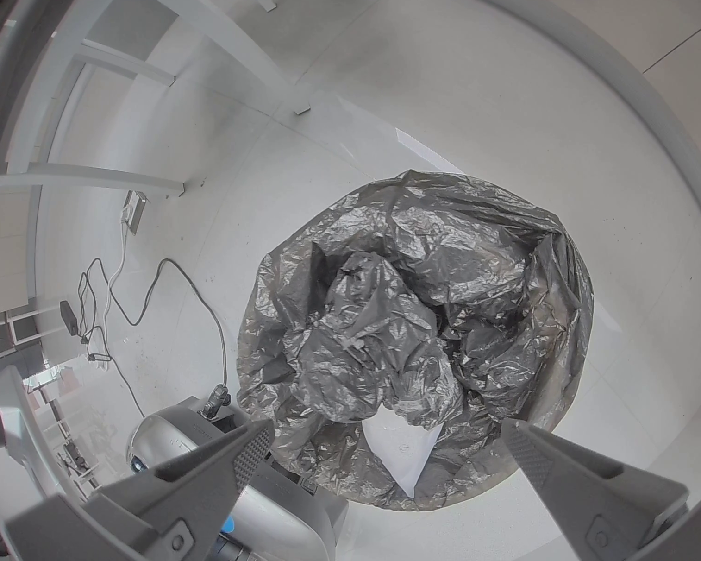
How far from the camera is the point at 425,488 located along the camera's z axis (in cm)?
13.7

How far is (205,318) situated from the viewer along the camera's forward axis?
0.50 metres

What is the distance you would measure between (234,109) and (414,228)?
0.54m

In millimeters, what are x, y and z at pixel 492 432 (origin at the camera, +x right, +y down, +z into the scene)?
(102, 110, 134)

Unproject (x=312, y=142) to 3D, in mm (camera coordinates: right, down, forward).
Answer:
(-70, -238, 391)

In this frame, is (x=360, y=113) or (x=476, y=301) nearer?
(x=476, y=301)

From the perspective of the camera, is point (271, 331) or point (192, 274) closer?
point (271, 331)

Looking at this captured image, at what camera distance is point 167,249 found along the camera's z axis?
521 mm

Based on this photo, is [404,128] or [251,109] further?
[251,109]

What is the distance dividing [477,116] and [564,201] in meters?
0.20

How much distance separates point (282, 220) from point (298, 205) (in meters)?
0.04

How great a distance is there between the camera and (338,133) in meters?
0.38

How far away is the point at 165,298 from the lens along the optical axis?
1.779 feet

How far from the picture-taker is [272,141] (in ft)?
1.35

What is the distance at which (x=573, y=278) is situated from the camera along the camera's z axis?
94 millimetres

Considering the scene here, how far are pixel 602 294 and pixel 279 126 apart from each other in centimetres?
64.9

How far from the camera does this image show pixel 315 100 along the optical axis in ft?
1.26

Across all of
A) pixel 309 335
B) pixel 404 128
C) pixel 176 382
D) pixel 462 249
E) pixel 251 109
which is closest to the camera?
pixel 462 249

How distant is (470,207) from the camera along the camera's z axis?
110mm

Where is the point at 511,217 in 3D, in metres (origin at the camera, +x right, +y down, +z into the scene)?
(0.080, -0.034, 0.103)

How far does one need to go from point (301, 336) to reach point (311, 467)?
0.12 m

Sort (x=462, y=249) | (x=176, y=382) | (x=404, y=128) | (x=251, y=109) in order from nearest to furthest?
(x=462, y=249) → (x=404, y=128) → (x=251, y=109) → (x=176, y=382)

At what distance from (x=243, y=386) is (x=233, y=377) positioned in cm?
41.4
